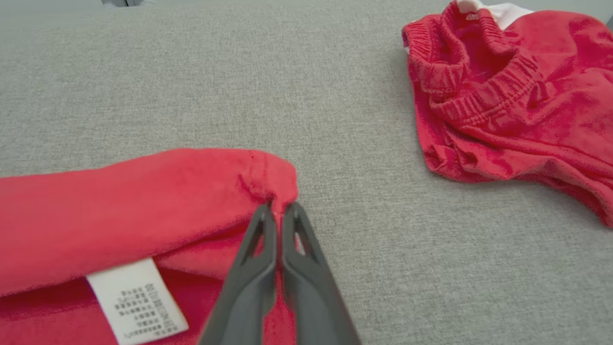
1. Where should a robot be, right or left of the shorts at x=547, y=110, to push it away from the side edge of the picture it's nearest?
right
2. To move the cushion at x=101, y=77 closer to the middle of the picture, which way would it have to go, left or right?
right
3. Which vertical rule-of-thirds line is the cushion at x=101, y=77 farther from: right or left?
right
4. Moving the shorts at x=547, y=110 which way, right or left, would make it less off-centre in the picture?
left
